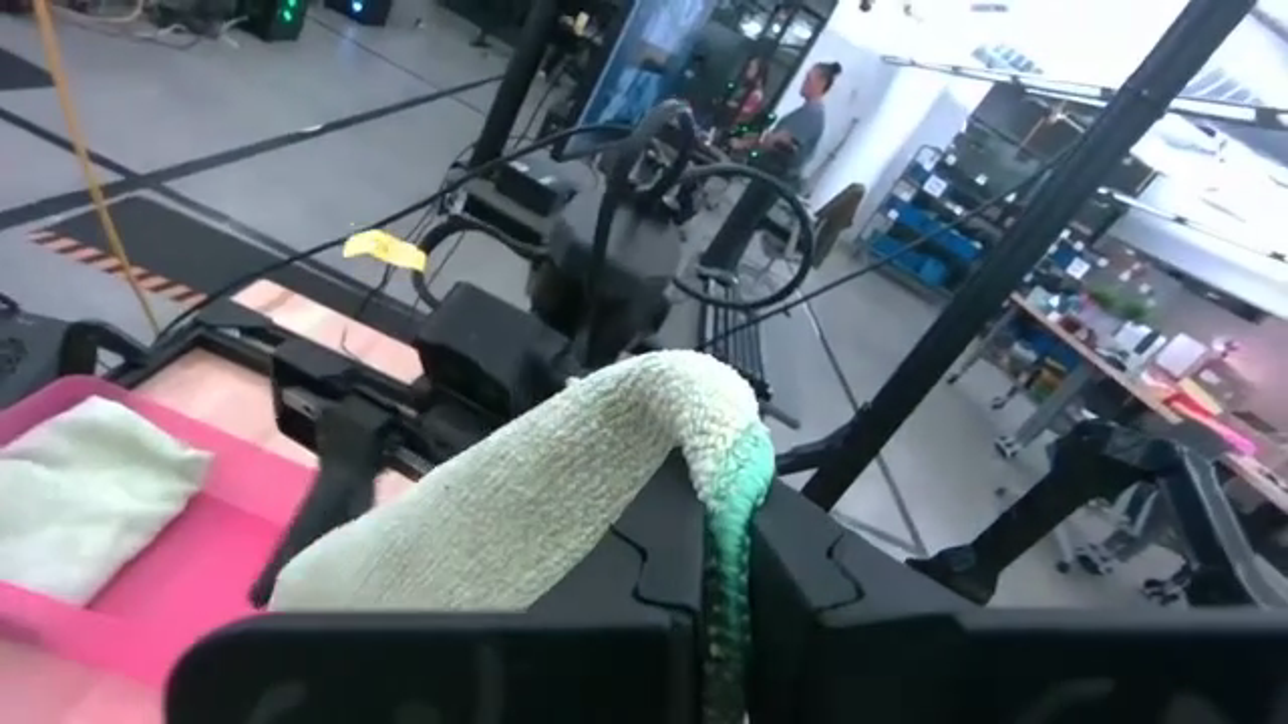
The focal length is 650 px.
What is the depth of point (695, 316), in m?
1.396
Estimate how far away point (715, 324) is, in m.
1.331
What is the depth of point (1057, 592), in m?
3.308
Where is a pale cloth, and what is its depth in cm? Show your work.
Location: (83, 483)
Opposite edges: (24, 434), (139, 549)
Span in the image = sqrt((139 - 24)^2 + (549 - 434)^2) = 163 px
Actual span: about 12.2 cm
Depth = focal length * actual span / span in the image = 650 * 12.2 / 163 = 48.7 cm
